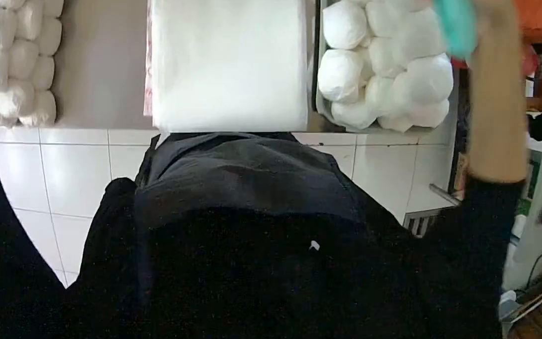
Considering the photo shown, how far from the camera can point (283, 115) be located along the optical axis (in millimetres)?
523

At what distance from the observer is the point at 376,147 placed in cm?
149.5

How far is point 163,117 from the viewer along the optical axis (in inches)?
19.48

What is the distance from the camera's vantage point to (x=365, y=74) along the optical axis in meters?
0.48

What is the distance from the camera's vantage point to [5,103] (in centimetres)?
36.5

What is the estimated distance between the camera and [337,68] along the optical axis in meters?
0.46

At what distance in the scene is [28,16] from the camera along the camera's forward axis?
32.7cm

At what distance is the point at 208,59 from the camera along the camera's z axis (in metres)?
0.48

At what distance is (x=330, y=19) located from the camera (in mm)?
462
